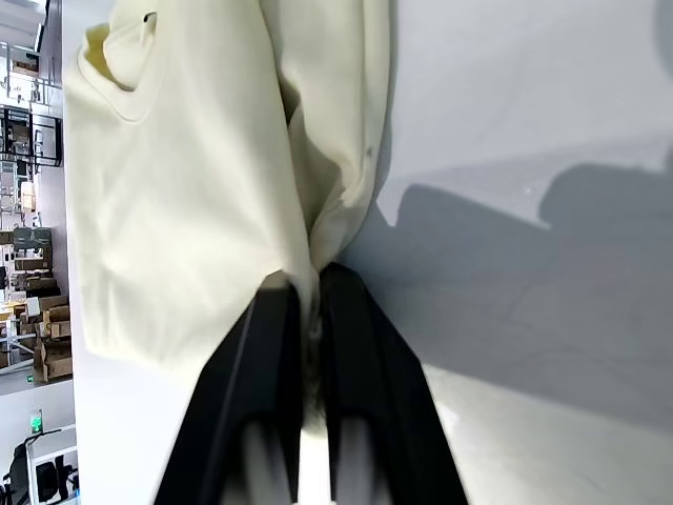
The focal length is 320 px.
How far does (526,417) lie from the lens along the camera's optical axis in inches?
2.73

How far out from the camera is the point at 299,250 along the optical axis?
8.1 cm

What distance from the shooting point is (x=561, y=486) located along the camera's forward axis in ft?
0.216

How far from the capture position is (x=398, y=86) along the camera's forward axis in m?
0.078

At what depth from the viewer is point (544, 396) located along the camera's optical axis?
67 mm

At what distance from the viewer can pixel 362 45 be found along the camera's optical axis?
7.7 centimetres

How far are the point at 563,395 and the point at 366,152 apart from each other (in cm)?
6.9

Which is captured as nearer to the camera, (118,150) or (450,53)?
(450,53)

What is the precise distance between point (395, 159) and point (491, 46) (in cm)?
2.9

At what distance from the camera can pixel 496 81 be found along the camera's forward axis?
66mm

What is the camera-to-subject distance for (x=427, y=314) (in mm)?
80

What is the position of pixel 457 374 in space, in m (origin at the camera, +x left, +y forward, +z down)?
(-0.030, 0.077, 0.026)

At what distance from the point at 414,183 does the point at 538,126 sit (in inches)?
1.06

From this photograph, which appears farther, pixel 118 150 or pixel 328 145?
pixel 118 150

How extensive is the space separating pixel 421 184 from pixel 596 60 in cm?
3.8

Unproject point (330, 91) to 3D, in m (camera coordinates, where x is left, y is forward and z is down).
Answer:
(0.001, 0.080, -0.044)

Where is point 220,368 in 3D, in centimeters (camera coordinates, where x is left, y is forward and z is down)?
(2.3, 6.3, 2.0)

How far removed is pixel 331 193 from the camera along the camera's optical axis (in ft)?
0.277

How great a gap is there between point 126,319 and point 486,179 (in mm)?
228

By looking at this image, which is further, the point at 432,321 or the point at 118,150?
the point at 118,150

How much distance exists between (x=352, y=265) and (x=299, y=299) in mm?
20
